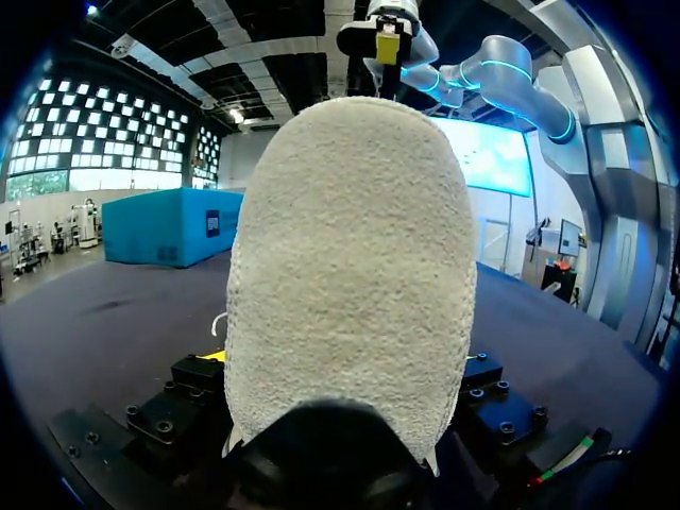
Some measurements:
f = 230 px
Seen from the camera, of the spot at pixel column 404, row 94 and the spot at pixel column 497, row 134 the further one is the spot at pixel column 404, row 94.
Weighing the spot at pixel column 213, row 107 against the spot at pixel column 488, row 260 for camera distance, the nearer is the spot at pixel column 488, row 260.
Comparing the spot at pixel column 224, row 264 and the spot at pixel column 495, row 157, the more distant object is the spot at pixel column 495, row 157.
The spot at pixel column 209, row 276 lies at roughly 0.3 metres from the camera.
